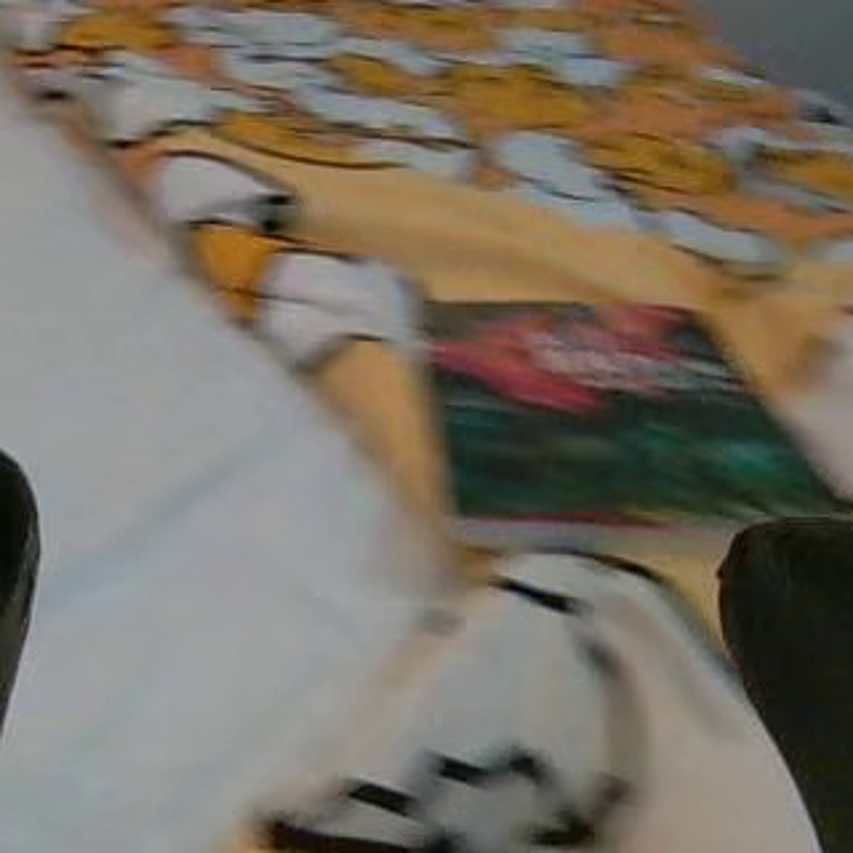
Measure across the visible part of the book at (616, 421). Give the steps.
True size ≈ 13.7 cm
Edges: (435, 421), (782, 421)
Apparent size = 782 - 435 = 347 px
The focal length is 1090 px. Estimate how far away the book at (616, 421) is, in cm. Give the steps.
Distance = focal length × true size / apparent size = 1090 × 13.7 / 347 = 43.0 cm
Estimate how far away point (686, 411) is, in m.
0.42
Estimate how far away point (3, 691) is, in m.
0.10
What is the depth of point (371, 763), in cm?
29.1
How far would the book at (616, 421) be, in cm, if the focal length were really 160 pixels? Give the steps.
Distance = focal length × true size / apparent size = 160 × 13.7 / 347 = 6.3 cm
